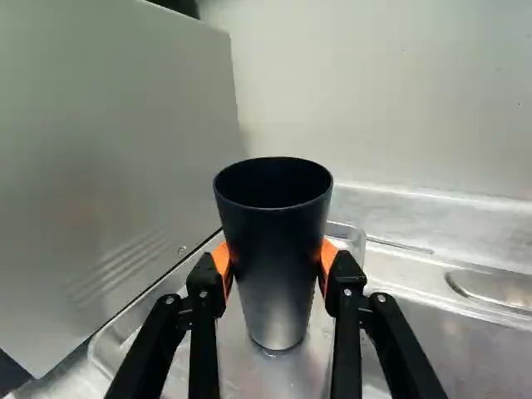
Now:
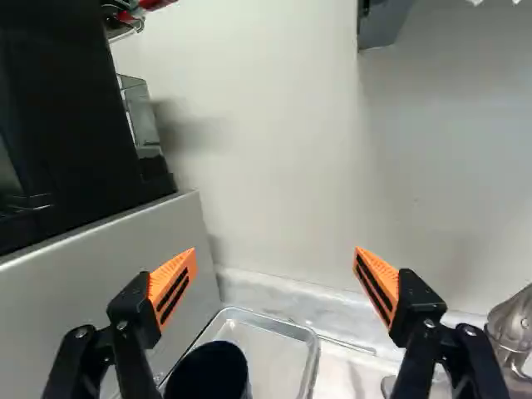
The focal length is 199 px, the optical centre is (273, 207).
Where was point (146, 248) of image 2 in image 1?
[169, 67]
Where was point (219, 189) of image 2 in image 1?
[252, 54]
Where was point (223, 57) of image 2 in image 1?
out of view
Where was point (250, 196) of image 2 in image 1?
[293, 59]
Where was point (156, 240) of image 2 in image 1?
[181, 65]
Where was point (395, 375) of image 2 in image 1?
[462, 270]
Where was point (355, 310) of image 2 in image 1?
[414, 203]
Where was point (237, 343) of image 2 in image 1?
hidden
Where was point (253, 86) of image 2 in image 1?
out of view
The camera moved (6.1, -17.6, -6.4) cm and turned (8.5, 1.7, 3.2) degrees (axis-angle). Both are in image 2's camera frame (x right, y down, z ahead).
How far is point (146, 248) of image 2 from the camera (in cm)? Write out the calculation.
In image 1: (169, 67)
Lens distortion: small
Without the rotation = (169, 67) rotated by (-8.5, -1.7, -3.2) degrees = (164, 111)
Parallax in y = 111 - 248 = -137 px
Pixels from centre = 111 - 207 = -96 px
Depth = (focal length * move down - pixels from centre * move ahead) / parallax = (199 * (-17.6) - (-96) * (-6.4)) / (-137) = (-3502.4 - 614.4) / (-137) = -4116.8 / (-137) = 30.0 cm
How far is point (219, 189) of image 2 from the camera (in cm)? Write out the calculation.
In image 1: (252, 54)
Lens distortion: small
Without the rotation = (252, 54) rotated by (-8.5, -1.7, -3.2) degrees = (241, 97)
Parallax in y = 97 - 189 = -92 px
Pixels from centre = 97 - 207 = -110 px
Depth = (focal length * move down - pixels from centre * move ahead) / parallax = (199 * (-17.6) - (-110) * (-6.4)) / (-92) = (-3502.4 - 704) / (-92) = -4206.4 / (-92) = 45.7 cm
